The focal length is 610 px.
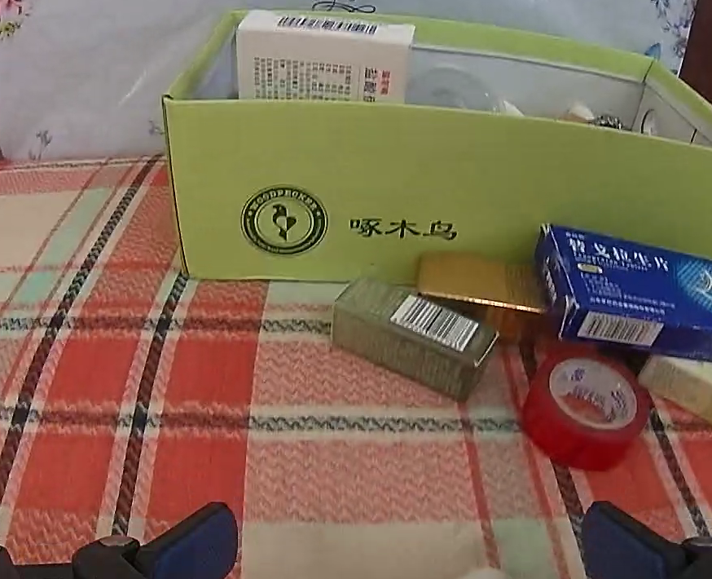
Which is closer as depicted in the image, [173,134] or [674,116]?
[173,134]

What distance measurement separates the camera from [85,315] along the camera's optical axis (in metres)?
0.250

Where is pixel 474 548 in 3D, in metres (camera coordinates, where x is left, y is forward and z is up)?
(-0.037, 0.179, -0.082)

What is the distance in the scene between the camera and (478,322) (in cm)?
24.7

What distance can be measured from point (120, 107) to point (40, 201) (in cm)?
8.9

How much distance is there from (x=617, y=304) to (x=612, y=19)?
23.7 cm

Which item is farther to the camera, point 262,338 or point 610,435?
point 262,338

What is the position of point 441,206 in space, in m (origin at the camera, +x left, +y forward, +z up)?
(-0.035, 0.252, 0.035)

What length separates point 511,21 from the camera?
351mm

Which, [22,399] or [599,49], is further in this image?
[599,49]

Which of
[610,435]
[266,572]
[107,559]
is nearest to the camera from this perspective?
[107,559]

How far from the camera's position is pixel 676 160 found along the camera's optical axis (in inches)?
9.24

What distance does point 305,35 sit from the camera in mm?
207

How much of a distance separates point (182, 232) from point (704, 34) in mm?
367

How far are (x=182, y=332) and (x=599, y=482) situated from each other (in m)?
0.176

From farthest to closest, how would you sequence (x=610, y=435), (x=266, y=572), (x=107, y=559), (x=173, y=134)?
(x=173, y=134) → (x=610, y=435) → (x=266, y=572) → (x=107, y=559)

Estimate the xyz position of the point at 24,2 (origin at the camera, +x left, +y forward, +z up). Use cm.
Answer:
(21.5, 31.8, 19.0)

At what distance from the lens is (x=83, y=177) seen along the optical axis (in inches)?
13.87

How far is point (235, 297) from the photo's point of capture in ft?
0.871

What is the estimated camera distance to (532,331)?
0.821 ft

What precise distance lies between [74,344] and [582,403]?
20.5 cm

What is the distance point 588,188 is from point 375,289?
10.2 cm

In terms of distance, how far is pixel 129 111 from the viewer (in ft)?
1.241
